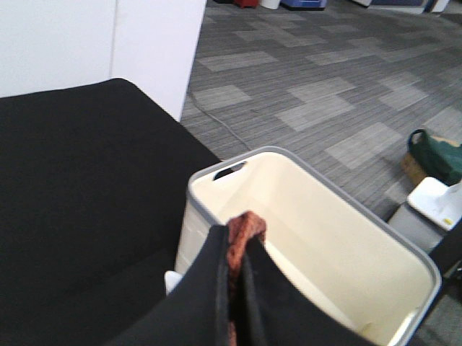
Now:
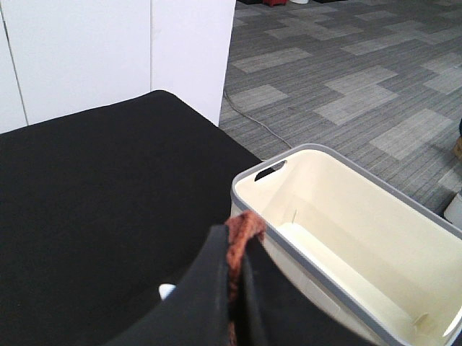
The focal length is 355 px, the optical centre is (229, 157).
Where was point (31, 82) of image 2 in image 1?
out of view
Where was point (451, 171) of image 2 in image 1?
[397, 183]
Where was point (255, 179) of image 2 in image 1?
[213, 179]
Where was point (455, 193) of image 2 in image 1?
[399, 204]
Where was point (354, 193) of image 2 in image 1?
[310, 199]
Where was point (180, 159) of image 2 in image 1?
[136, 153]
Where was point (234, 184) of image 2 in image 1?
[191, 183]
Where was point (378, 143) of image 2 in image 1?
[333, 152]
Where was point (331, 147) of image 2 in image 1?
[291, 151]
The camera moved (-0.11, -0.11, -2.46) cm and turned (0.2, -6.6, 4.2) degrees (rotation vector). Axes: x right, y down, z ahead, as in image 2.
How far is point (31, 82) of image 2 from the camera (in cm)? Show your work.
Same point in image 1: out of view, so can't triangulate
Depth ≈ 97.4 cm
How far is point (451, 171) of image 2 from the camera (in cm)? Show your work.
Same point in image 1: (397, 183)
Lens distortion: small
With the camera's turn undone = (397, 183) rotated by (-0.2, 6.6, -4.2) degrees = (452, 171)
Disparity in x = 452 − 451 = 1 px, too small to triangulate
Depth ≈ 246.2 cm
